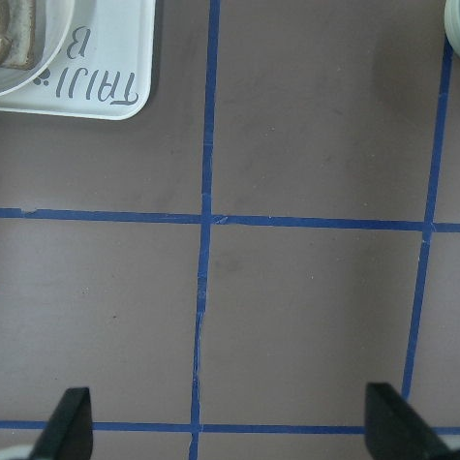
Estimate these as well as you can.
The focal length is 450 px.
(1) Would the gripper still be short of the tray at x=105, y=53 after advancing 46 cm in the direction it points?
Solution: No
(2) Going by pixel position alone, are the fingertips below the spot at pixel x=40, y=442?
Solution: No
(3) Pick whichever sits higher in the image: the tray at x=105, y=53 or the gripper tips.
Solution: The tray at x=105, y=53
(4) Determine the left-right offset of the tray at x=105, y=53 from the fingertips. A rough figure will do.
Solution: Left 10 cm
